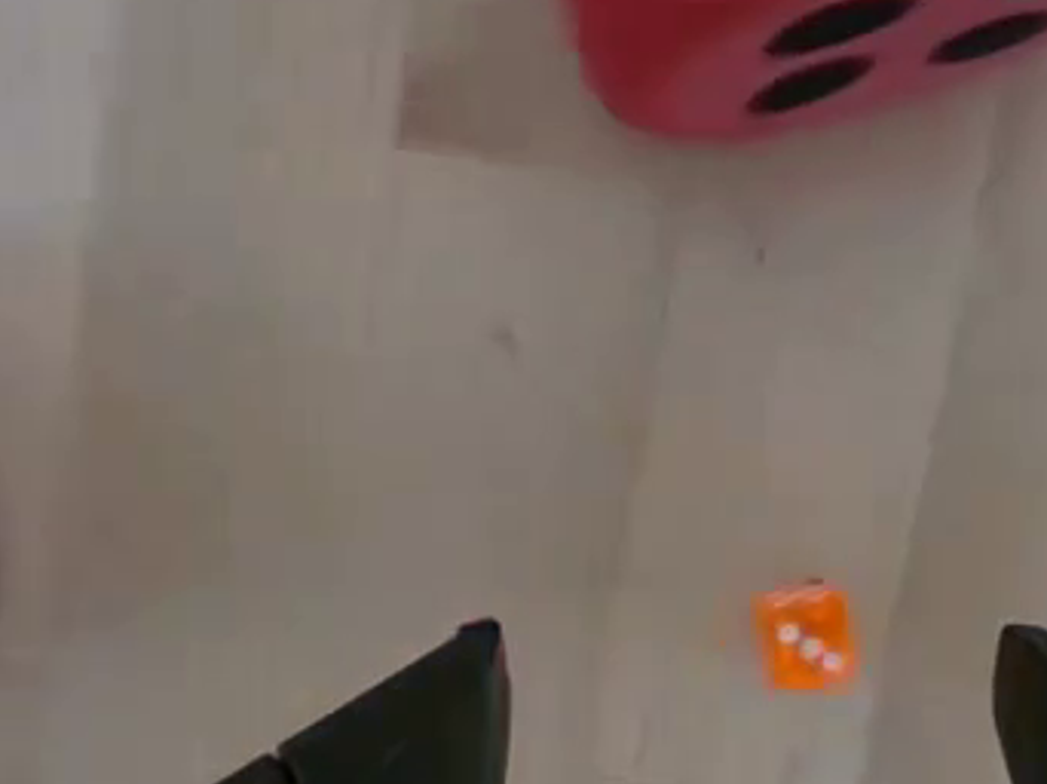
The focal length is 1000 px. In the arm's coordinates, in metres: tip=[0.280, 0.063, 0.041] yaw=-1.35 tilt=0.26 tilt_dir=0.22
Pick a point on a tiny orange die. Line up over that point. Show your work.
Tiny orange die: at (803, 635)
Where the gripper would land: (734, 575)
Gap right in the image ≈ 0.012 m
Gap up in the image ≈ -0.010 m
Image right, in the arm's axes = (cos(yaw), sin(yaw)) = (cos(-1.35), sin(-1.35)) = (0.219, -0.976)
Image up, in the arm's axes = (-sin(yaw), cos(yaw)) = (0.976, 0.219)
Move = gap right × image right + gap up × image up = 0.012 × (0.219, -0.976) + (-0.010) × (0.976, 0.219) = (-0.007, -0.014) m
Goal = tip + move = (0.280, 0.063) + (-0.007, -0.014) = (0.273, 0.049) m
Distance to move = √((-0.007)² + (-0.014)²) = 0.016 m
Lined up before moving (within 0.02 m)? 0.016 < 0.02, so yes
